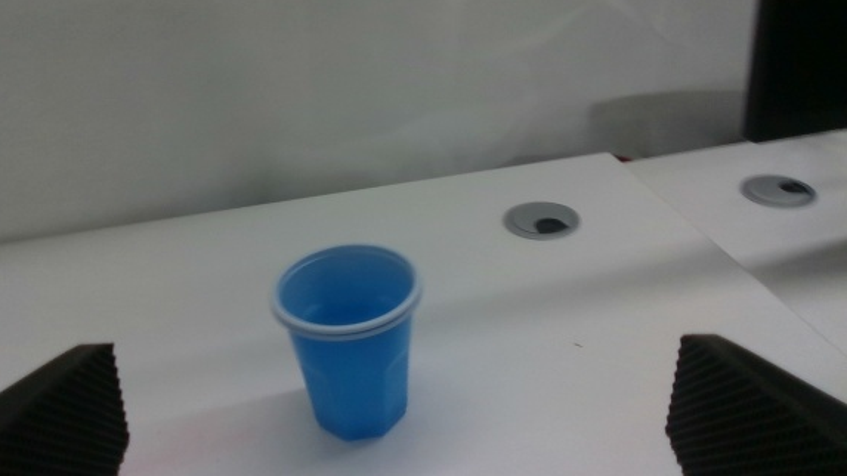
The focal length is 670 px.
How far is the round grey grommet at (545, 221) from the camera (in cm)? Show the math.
Physical span ≈ 5.5 cm
Opposite edges: (504, 221), (578, 221)
Apparent span = 578 - 504 = 74 px
Distance from the camera = focal length * physical span / apparent span = 670 * 5.5 / 74 = 49.8 cm
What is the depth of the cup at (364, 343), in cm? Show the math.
Physical span ≈ 9.6 cm
Opposite edges: (327, 249), (396, 422)
Apparent span = sqrt((396 - 327)^2 + (422 - 249)^2) = 186 px
Distance from the camera = focal length * physical span / apparent span = 670 * 9.6 / 186 = 34.6 cm
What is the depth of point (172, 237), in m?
0.538
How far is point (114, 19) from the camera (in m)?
0.500
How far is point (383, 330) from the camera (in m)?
0.301
